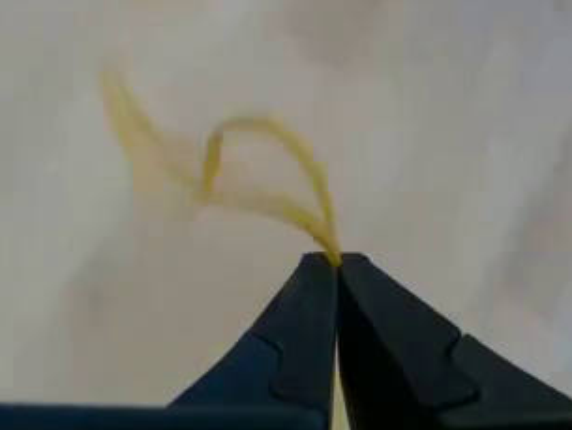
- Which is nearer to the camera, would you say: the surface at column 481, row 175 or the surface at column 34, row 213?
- The surface at column 34, row 213.
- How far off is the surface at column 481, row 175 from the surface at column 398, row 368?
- 20.8 cm.
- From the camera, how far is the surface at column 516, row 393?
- 6.2 cm.
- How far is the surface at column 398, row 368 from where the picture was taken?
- 6.8 cm.
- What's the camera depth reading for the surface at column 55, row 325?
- 22.4 cm.
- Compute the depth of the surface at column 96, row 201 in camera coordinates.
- 22.9 cm.
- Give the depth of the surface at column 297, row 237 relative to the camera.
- 24.4 cm.
